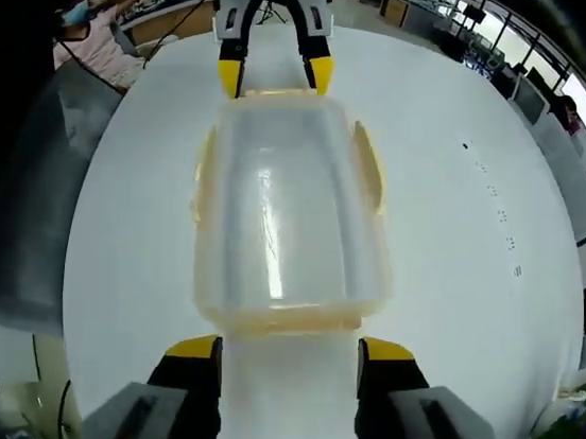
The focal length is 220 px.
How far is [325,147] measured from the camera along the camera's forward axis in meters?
0.241

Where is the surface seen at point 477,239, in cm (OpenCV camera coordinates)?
(22.8, 2.1, 20.7)

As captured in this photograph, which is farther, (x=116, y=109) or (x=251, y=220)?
(x=116, y=109)

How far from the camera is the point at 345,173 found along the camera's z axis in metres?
0.228

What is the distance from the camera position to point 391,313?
17.1 cm

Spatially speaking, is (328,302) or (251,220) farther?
(251,220)

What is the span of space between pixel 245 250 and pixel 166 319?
96 mm

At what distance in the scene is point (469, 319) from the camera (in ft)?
0.548

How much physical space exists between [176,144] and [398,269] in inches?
11.04

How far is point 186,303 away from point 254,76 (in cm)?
33.0

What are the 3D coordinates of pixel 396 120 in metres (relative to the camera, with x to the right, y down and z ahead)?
(0.149, -0.144, 0.275)

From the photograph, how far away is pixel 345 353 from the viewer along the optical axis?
15.6 centimetres

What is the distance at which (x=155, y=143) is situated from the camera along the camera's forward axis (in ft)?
0.778

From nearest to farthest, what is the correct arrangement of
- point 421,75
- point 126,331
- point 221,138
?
point 126,331, point 221,138, point 421,75

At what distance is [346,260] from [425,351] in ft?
0.398

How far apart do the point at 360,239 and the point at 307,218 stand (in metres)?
0.052

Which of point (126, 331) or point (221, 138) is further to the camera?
point (221, 138)

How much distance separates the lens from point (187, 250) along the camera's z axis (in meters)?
0.185

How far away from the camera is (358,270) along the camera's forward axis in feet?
0.611

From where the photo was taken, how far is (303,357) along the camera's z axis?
6.06 inches

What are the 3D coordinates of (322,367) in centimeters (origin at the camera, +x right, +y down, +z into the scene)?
(2.4, 11.9, 15.1)

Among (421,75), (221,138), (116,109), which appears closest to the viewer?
(221,138)

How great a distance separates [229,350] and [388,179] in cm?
22.8
